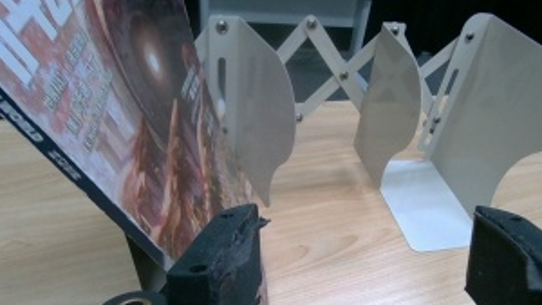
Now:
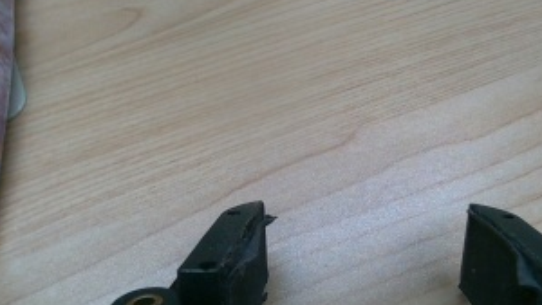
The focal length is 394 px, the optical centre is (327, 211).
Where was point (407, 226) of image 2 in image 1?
out of view
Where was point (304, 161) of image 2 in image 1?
out of view
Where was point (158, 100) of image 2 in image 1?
[322, 297]
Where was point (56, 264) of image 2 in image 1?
out of view
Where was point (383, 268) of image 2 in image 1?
out of view
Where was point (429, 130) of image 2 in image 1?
out of view
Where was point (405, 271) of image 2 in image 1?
out of view
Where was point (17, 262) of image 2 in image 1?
out of view
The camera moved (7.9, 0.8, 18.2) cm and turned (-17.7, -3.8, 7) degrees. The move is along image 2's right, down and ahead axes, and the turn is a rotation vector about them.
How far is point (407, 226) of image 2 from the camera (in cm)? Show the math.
Match in image 1: out of view, so can't triangulate
Depth ≈ 11.7 cm
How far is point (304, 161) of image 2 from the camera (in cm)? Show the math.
Match in image 1: out of view, so can't triangulate
Depth ≈ 12.7 cm
